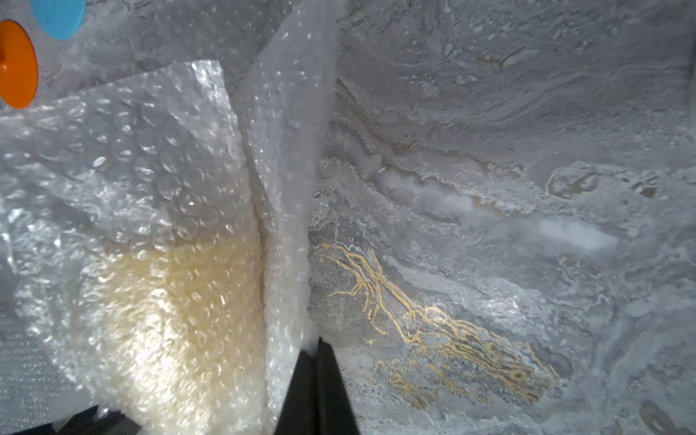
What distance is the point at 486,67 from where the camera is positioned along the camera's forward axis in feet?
0.504

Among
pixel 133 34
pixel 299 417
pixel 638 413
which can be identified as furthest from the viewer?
pixel 133 34

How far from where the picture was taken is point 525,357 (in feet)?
0.585

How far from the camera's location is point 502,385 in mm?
185

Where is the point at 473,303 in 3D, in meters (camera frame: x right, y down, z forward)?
(0.074, 0.048, 0.179)

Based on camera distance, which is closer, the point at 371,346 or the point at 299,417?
the point at 299,417

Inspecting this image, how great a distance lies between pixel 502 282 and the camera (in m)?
0.173

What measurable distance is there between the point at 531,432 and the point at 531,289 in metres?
0.085

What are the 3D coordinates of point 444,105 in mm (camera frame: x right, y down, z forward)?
(53, -59, 162)

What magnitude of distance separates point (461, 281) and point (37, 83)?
394 mm

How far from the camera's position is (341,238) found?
0.191 m

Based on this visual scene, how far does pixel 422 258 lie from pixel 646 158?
0.114 meters

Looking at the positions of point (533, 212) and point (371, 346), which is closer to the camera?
point (533, 212)

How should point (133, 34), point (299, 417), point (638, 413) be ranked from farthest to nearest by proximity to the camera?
point (133, 34) → point (638, 413) → point (299, 417)

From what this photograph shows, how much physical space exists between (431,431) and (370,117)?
199 mm

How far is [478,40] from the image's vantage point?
15.2cm

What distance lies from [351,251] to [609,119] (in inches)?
5.82

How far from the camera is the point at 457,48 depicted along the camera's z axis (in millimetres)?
155

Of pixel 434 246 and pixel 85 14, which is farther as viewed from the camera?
pixel 85 14

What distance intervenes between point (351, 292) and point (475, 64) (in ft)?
0.482

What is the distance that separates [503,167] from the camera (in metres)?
0.161

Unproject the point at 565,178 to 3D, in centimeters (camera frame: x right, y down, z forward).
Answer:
(11.2, -1.9, 15.6)

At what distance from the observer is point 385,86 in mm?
166
